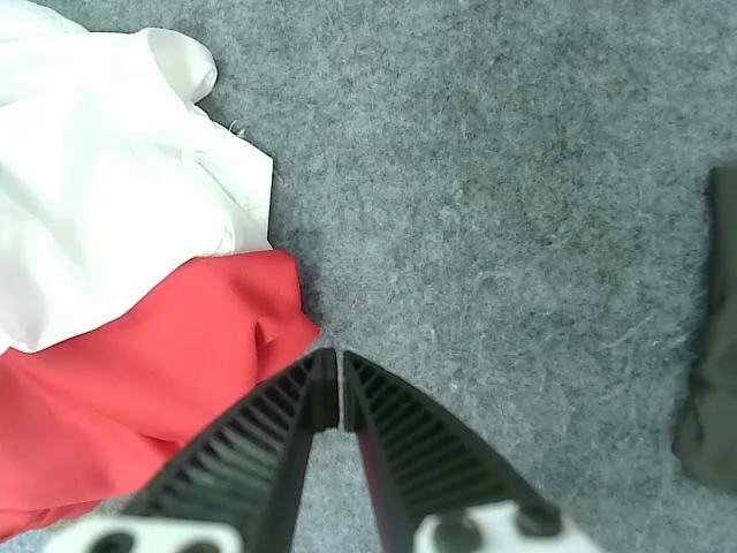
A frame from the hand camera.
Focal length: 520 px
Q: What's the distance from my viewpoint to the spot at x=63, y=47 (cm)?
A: Depth: 21.3 centimeters.
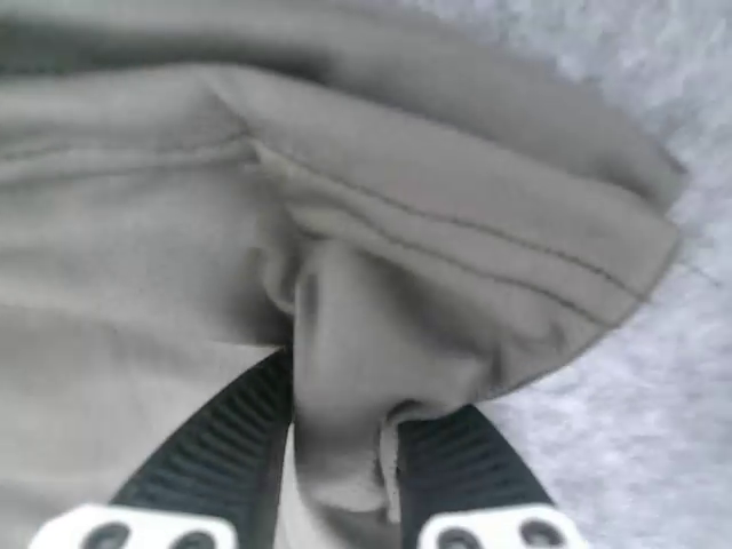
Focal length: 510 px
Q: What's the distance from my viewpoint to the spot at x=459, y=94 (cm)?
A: Depth: 9.7 centimeters.
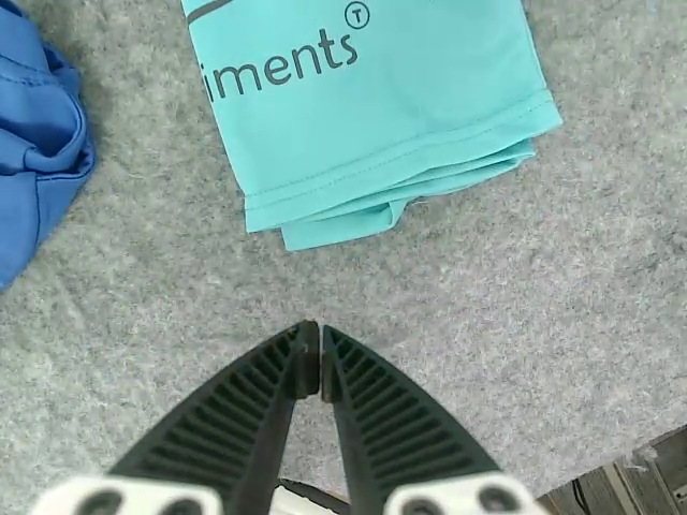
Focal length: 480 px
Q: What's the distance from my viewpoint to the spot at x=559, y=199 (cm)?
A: Depth: 25.6 centimeters.
